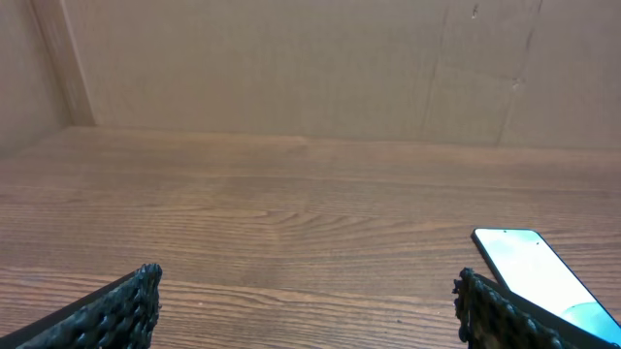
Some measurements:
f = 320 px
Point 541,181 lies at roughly 0.47 metres from the camera.
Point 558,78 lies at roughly 0.54 metres from the camera.
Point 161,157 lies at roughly 0.54 metres from the camera.
